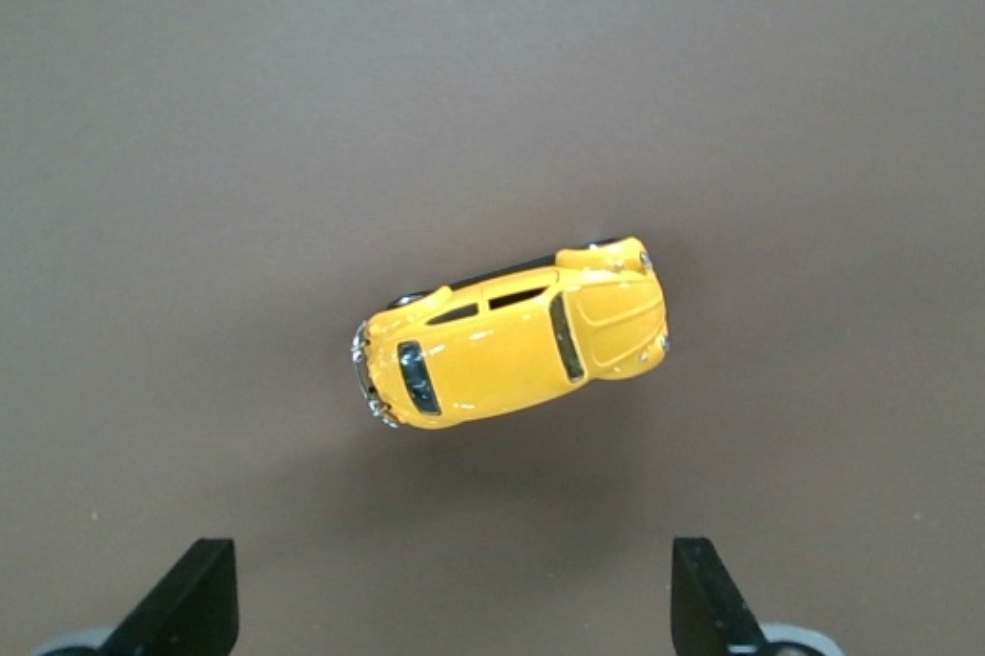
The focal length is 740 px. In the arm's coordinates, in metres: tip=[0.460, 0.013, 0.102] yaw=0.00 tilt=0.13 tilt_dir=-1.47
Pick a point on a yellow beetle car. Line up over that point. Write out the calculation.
Yellow beetle car: at (493, 344)
Going straight down, the gripper lands at: (467, 411)
Error right in the picture ≈ 0.009 m
Error up in the picture ≈ 0.022 m
Picture right, in the arm's axes = (cos(yaw), sin(yaw)) = (cos(0.00), sin(0.00)) = (1.000, 0.000)
Picture up, in the arm's axes = (-sin(yaw), cos(yaw)) = (0.000, 1.000)
Move = error right × picture right + error up × picture up = 0.009 × (1.000, 0.000) + 0.022 × (0.000, 1.000) = (0.009, 0.022) m
Target = tip + move = (0.460, 0.013) + (0.009, 0.022) = (0.469, 0.035) m
Distance to move = √(0.009² + 0.022²) = 0.024 m
Lined up already (within 0.02 m)? 0.024 ≥ 0.02, so no
